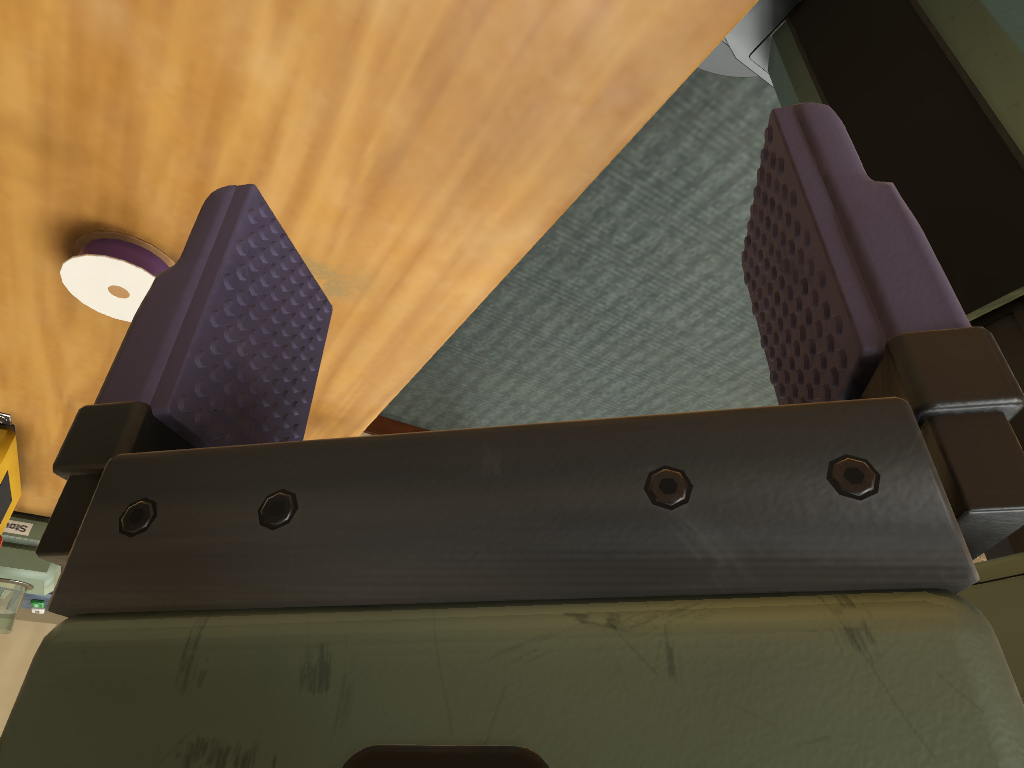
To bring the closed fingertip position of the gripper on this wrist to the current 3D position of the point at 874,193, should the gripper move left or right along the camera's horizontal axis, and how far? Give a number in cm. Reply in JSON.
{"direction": "right", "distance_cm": 5.2}

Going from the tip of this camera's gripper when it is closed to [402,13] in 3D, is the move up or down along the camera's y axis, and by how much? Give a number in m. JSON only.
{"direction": "up", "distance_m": 0.176}

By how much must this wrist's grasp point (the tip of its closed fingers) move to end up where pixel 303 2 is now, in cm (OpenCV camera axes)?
(-11.7, -18.0, 21.5)

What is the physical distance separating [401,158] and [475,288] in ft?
0.462

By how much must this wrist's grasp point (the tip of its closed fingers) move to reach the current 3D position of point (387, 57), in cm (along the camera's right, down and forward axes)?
(-7.5, -16.3, 24.1)

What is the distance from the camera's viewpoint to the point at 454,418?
8.360 ft

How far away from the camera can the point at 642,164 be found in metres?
1.490

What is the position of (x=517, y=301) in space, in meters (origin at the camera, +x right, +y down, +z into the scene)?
(0.017, -0.258, 1.922)

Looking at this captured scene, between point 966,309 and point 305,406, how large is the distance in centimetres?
67.4

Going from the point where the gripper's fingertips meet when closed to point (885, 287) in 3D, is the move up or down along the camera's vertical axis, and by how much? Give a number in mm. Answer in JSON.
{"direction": "down", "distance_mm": 21}

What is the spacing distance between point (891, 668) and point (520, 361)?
2.148 metres

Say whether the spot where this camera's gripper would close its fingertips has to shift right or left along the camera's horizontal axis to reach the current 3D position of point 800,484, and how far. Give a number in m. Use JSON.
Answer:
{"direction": "right", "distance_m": 0.028}

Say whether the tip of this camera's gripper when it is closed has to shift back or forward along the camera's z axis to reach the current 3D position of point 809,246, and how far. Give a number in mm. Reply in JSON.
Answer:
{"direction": "back", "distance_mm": 36}

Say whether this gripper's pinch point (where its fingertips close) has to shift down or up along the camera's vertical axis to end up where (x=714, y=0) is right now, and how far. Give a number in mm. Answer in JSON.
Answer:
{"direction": "up", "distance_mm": 179}

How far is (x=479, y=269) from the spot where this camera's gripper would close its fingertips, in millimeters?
398

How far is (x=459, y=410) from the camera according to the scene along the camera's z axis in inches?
98.13

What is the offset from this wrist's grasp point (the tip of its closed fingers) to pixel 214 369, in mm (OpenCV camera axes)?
(-49, 31, -26)

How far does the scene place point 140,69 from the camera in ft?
1.235

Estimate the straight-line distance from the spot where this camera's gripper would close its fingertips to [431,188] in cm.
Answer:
34.5

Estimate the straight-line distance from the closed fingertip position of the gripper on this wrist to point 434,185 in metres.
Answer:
0.343
